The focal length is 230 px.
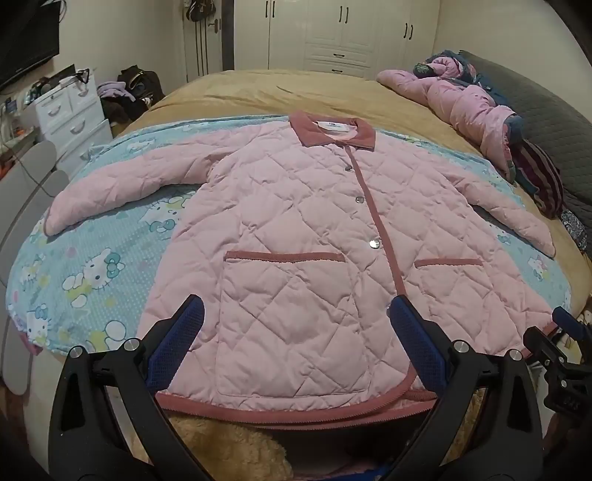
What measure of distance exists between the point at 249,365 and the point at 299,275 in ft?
0.365

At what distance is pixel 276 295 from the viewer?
23.2 centimetres

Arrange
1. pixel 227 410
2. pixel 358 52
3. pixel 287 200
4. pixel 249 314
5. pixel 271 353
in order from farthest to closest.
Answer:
pixel 358 52 → pixel 287 200 → pixel 249 314 → pixel 271 353 → pixel 227 410

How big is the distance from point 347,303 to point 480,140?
1.043 metres

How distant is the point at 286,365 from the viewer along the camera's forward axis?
0.187m

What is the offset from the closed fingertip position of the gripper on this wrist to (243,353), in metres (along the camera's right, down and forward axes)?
(-0.049, 0.076, 0.059)

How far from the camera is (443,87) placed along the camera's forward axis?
35.03 inches

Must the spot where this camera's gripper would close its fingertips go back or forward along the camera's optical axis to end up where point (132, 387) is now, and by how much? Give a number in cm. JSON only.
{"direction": "back", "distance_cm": 8.9}

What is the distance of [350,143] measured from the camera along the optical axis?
1.630 feet

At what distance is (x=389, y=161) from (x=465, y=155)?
1.490ft

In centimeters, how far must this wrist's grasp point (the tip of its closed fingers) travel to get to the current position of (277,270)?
12.1

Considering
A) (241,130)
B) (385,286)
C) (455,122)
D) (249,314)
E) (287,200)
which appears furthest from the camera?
(455,122)

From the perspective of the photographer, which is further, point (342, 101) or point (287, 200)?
point (342, 101)

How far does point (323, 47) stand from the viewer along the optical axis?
1.873 m

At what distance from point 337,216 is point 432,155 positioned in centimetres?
39.2

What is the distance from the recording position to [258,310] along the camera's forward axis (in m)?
0.221

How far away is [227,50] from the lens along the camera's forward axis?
6.225 feet

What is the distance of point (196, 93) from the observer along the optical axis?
2.814ft

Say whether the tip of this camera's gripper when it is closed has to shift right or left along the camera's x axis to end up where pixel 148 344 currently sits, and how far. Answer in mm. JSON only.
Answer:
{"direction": "left", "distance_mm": 54}

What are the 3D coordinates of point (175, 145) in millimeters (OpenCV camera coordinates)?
(-269, -203, 433)

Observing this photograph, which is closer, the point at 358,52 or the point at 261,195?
the point at 261,195

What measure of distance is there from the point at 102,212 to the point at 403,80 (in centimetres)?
172.9

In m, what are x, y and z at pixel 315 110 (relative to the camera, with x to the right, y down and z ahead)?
(0.066, -0.429, 0.696)

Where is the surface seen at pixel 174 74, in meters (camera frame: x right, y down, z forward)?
(-1.697, -2.259, 2.240)

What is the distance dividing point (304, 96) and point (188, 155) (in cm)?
67.8

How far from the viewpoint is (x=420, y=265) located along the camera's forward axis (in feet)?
0.890

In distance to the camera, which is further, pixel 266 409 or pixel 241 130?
pixel 241 130
